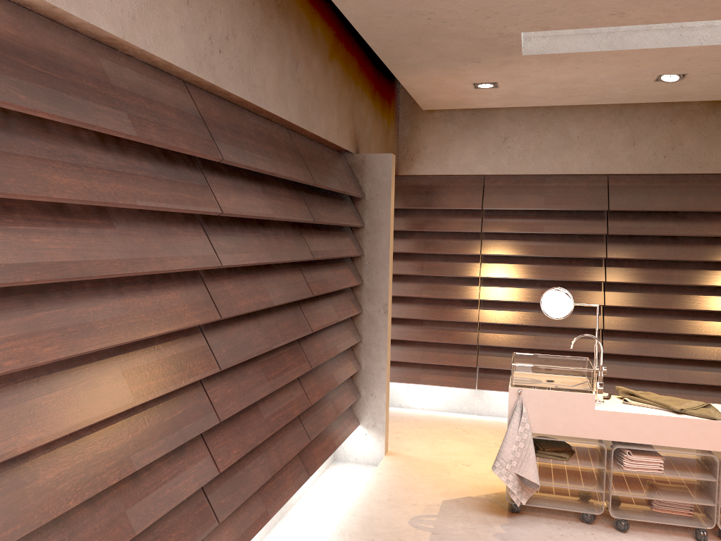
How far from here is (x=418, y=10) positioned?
288 centimetres

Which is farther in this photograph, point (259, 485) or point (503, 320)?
point (503, 320)

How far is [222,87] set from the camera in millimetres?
2362

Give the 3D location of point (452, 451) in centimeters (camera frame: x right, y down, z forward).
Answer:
(63, 124, 429)

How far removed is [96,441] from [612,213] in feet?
14.4

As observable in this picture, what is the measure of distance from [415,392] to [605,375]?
1606mm

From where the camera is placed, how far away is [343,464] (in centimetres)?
418

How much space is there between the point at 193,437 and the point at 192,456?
3.0 inches

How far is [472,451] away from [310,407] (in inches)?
56.4

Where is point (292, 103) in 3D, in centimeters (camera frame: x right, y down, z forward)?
(-33, -81, 304)

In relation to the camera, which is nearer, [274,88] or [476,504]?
[274,88]

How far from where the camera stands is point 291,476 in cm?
309

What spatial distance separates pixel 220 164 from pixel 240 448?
3.67 feet

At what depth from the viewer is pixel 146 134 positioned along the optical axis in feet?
5.89

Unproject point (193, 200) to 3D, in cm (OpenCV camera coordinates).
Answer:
(-55, -23, 207)

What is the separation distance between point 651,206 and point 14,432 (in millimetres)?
4678

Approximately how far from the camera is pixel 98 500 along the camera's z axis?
5.71 ft

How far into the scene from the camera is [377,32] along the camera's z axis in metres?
3.20

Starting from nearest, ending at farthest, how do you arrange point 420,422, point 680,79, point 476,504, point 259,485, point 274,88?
point 259,485 < point 274,88 < point 476,504 < point 680,79 < point 420,422

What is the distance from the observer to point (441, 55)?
3571 millimetres

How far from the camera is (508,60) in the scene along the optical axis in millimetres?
3653

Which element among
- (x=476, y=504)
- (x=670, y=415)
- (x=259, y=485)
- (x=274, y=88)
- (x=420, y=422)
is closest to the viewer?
(x=259, y=485)
